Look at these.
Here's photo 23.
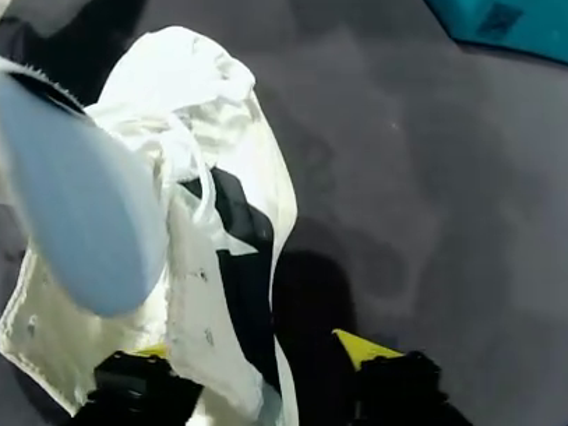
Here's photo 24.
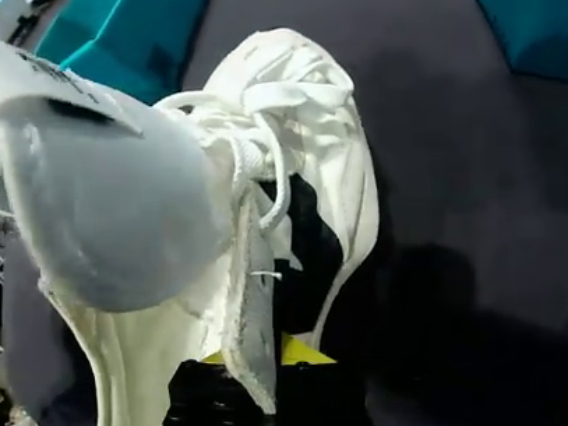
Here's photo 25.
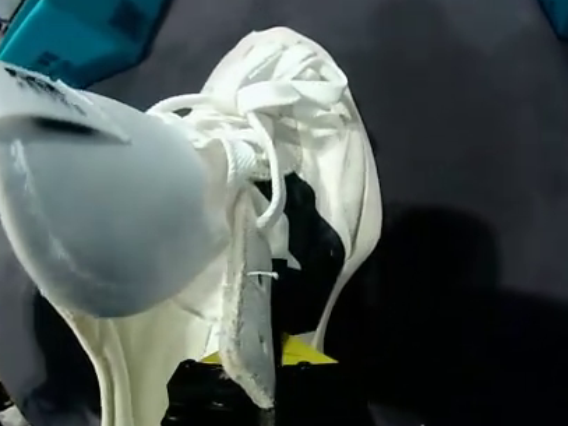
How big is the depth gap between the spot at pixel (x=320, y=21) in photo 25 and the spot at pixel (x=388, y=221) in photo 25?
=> 3.6 centimetres
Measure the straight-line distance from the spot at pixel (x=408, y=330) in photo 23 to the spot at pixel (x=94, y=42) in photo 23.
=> 36.7 centimetres
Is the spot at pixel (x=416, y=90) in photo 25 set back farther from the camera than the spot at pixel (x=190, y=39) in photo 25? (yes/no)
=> no
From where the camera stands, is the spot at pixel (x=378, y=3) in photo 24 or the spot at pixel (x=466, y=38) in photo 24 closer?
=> the spot at pixel (x=466, y=38) in photo 24
